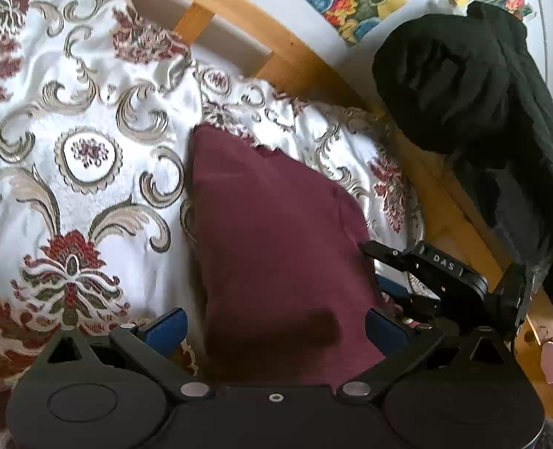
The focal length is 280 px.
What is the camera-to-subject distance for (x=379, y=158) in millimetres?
489

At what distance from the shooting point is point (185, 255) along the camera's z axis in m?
0.216

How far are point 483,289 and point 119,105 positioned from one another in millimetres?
400

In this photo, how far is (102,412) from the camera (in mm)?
41

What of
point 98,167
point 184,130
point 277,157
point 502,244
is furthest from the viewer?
point 502,244

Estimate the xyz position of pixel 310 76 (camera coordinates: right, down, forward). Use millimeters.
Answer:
(71, -317, 524)

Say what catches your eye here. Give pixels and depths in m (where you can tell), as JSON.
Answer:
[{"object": "wooden bed rail", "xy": [310, 70], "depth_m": 0.513}, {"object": "folded maroon garment", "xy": [273, 232]}, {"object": "floral satin bedspread", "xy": [74, 166], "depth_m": 0.169}, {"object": "black garment", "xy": [457, 86], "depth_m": 0.324}]

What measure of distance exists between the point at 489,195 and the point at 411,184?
0.203 metres

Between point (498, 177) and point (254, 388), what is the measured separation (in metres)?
0.565

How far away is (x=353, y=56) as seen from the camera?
577 mm

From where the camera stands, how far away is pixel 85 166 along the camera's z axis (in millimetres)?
178

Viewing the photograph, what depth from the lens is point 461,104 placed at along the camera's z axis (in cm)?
34.0

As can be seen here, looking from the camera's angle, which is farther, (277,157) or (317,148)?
(317,148)

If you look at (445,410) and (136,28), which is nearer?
(445,410)

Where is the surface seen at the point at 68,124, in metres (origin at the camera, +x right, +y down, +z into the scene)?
(-0.185, -0.093, 0.182)

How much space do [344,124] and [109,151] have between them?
42.8cm

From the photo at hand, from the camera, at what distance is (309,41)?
519 millimetres

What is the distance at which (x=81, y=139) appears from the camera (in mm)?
187
